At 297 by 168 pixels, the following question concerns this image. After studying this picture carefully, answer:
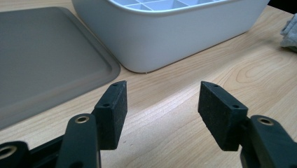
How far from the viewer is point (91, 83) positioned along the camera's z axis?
170 millimetres

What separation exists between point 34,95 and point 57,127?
4.7 centimetres

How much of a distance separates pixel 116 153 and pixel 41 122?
0.073m

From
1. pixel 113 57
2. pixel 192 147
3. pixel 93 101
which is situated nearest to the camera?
pixel 192 147

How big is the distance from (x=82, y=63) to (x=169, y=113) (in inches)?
4.84

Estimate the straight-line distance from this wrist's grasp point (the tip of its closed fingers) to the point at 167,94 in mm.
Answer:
60

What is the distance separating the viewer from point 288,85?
0.206 m

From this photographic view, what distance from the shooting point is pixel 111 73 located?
0.605 ft

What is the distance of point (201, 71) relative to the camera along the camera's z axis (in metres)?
0.207

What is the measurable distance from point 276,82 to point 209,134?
0.470 feet

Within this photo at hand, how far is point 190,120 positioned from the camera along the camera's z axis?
15.2 cm

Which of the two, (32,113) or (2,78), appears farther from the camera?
(2,78)

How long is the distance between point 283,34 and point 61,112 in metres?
0.355

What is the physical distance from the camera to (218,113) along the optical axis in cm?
7.8

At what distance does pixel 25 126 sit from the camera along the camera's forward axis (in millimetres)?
129

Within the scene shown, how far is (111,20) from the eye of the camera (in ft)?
0.513

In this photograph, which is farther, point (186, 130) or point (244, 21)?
point (244, 21)

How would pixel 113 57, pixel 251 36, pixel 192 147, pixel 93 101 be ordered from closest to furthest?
pixel 192 147, pixel 93 101, pixel 113 57, pixel 251 36

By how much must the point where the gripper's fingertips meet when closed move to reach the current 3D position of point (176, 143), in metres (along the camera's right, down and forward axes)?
(0.015, 0.045, 0.021)

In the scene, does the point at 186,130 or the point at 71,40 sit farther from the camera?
the point at 71,40

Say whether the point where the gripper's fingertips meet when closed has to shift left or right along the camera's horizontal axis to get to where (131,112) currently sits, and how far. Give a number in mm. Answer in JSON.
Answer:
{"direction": "left", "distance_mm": 26}

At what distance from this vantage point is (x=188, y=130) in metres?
0.144

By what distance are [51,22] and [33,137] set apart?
0.201m

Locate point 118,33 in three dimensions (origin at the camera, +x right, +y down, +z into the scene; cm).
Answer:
(-3.1, -5.2, 15.8)

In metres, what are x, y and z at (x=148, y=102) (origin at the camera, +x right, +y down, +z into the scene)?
(0.000, 0.019, 0.162)

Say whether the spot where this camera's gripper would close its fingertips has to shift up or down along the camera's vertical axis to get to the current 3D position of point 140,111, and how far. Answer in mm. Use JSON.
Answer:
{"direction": "down", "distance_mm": 19}

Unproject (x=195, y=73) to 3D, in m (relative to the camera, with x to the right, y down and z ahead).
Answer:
(0.062, -0.015, 0.203)
